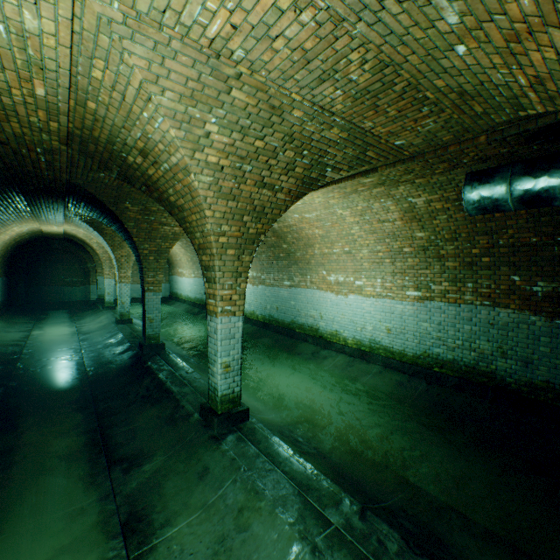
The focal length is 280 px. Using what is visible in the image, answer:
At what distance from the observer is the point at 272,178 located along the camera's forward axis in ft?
13.0

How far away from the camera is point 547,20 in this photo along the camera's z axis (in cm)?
139

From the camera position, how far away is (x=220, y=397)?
4547 mm

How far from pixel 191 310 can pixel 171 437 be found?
1391 cm

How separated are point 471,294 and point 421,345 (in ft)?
5.56

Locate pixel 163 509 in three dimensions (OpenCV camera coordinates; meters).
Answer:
(-1.41, 2.78, 3.39)

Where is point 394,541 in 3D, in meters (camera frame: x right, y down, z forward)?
(1.10, 2.52, 2.70)

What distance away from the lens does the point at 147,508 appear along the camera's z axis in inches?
134

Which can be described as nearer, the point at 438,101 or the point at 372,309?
the point at 438,101

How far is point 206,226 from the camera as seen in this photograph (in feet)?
13.4

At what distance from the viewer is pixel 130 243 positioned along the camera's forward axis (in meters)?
8.39

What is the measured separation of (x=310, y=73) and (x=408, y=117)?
1.40 metres

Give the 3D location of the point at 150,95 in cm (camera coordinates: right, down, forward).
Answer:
(-120, -170, 259)

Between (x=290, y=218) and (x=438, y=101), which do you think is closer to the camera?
(x=438, y=101)

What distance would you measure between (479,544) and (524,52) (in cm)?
452

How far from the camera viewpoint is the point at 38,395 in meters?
6.59

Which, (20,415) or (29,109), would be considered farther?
(20,415)

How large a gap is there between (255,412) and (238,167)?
440 cm

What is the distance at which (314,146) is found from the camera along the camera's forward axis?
12.1 ft

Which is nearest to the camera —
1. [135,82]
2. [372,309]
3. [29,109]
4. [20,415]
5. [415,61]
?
[415,61]

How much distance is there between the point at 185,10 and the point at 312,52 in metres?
0.98

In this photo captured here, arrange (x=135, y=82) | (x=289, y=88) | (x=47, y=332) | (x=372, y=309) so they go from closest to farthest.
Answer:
(x=135, y=82) < (x=289, y=88) < (x=372, y=309) < (x=47, y=332)

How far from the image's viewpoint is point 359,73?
2.51 metres
